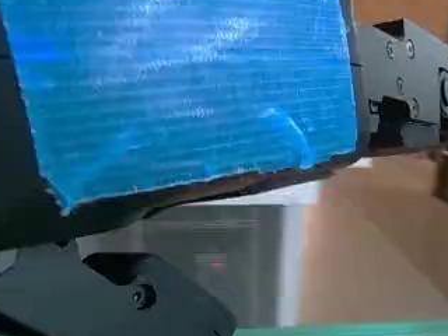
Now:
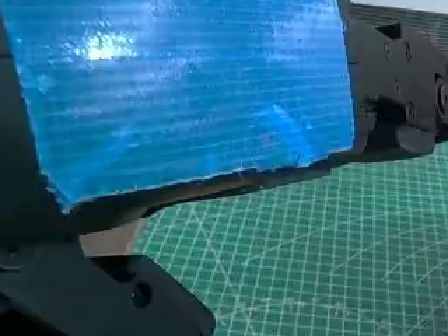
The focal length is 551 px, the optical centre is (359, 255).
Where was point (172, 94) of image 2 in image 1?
on the gripper
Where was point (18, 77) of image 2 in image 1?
on the gripper
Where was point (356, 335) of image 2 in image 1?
out of view
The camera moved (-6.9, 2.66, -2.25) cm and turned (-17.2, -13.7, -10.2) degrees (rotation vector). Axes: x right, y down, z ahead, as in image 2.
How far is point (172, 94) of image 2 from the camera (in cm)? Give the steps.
Match in image 1: it moves with the camera, so can't triangulate
Estimated depth ~ 6.2 cm
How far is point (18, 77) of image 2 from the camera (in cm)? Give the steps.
Match in image 1: it moves with the camera, so can't triangulate
Estimated depth ~ 5.1 cm
